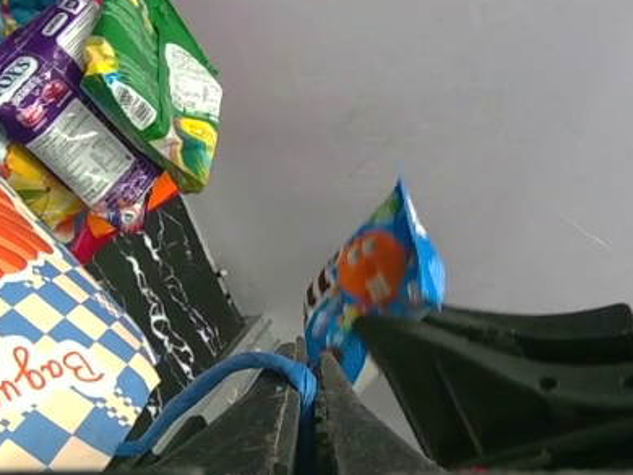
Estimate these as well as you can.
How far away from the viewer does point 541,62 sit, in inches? around 22.4 inches
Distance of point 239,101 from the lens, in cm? around 68.0 centimeters
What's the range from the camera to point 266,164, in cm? around 70.1 centimeters
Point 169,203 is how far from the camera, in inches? around 26.6 inches
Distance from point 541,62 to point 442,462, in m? around 0.413 meters
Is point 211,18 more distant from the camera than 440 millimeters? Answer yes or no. yes
